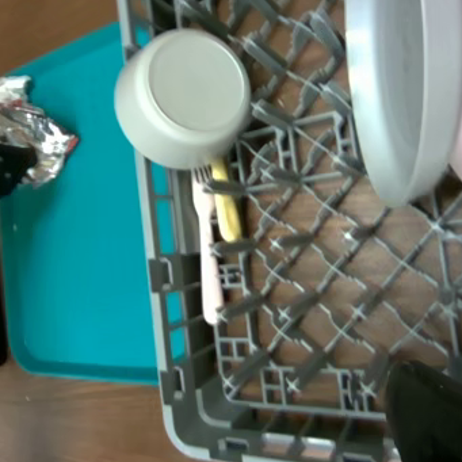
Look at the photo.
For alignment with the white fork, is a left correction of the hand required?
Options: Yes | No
No
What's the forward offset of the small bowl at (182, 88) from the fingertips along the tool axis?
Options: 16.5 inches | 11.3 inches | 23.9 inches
11.3 inches
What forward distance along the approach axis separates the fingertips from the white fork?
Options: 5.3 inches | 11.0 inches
11.0 inches
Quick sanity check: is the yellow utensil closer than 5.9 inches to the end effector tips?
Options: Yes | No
No
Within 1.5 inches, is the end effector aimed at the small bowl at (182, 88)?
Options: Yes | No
Yes
